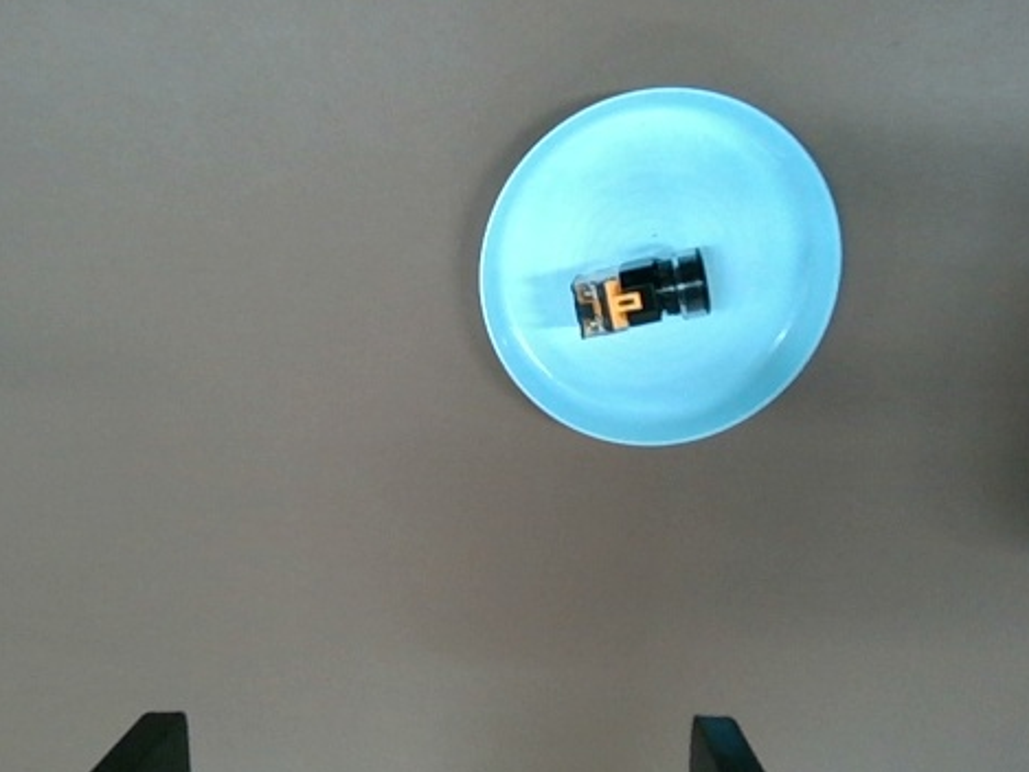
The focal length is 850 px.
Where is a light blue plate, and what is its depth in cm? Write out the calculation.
Position in the image: (659, 169)
Edge pixels: (481, 266), (839, 266)
Span in pixels = 839 - 481 = 358 px
Actual span ≈ 18.4 cm
Distance from the camera = focal length * actual span / span in pixels = 850 * 18.4 / 358 = 43.7 cm
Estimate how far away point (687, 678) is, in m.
0.560
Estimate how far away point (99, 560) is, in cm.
53.7
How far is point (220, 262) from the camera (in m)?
0.463
